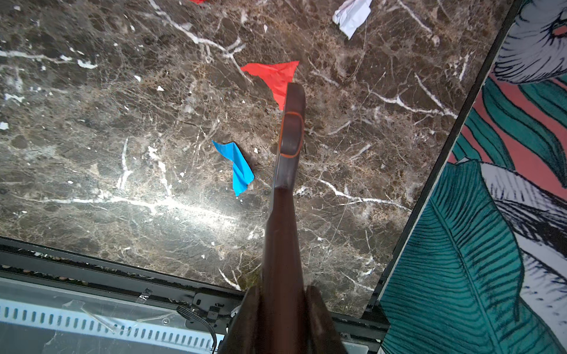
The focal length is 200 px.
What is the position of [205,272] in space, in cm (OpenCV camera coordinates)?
(-12.8, 14.1, 33.7)

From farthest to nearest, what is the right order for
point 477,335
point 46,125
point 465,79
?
point 465,79 → point 477,335 → point 46,125

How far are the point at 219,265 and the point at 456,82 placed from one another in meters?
0.50

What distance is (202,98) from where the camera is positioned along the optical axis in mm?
281

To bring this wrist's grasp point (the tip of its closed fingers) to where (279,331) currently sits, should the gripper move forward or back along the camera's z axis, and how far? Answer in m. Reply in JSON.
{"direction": "back", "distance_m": 0.023}

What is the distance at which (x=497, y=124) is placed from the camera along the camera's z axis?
35.9 cm

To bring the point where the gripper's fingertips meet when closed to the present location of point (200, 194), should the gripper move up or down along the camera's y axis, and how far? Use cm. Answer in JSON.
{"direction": "up", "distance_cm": 3.5}

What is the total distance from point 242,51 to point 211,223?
24.4cm

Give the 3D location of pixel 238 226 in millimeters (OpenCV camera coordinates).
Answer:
(-70, 66, 329)

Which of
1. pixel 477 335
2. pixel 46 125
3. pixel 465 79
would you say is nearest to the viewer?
pixel 46 125

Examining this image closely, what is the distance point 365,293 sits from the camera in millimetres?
402

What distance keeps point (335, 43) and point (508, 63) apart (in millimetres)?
358

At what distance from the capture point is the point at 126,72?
259 millimetres

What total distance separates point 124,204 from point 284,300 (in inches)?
12.38

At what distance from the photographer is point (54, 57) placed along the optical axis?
0.24 metres

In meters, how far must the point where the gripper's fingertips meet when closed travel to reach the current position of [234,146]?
0.24

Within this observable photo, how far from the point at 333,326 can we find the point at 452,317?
16.16 inches

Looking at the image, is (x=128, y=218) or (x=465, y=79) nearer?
(x=128, y=218)

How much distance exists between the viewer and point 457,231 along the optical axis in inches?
14.40

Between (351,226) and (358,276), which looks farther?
(358,276)

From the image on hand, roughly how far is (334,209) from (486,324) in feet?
0.87

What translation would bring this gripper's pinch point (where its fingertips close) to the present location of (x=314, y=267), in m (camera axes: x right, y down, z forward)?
(0.063, 0.094, 0.275)

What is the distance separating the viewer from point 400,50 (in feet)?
1.02

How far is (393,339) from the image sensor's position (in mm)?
417

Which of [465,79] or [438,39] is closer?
[438,39]

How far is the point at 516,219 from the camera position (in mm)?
298

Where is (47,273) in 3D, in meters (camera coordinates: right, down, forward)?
(-0.349, 0.124, 0.296)
